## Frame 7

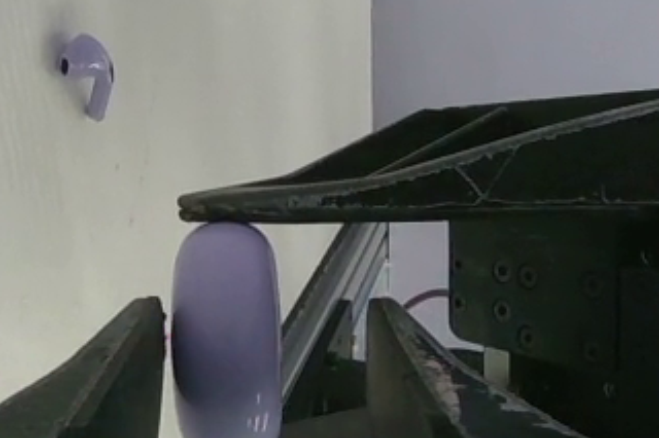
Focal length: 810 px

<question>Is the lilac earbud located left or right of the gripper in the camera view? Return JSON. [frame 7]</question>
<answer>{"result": "left"}</answer>
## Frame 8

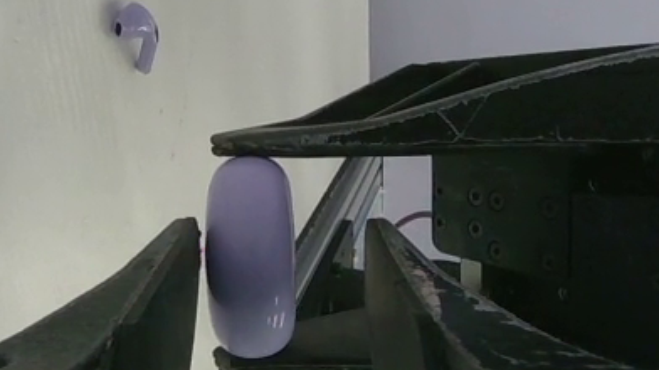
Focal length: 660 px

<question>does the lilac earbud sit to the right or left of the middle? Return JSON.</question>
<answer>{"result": "left"}</answer>
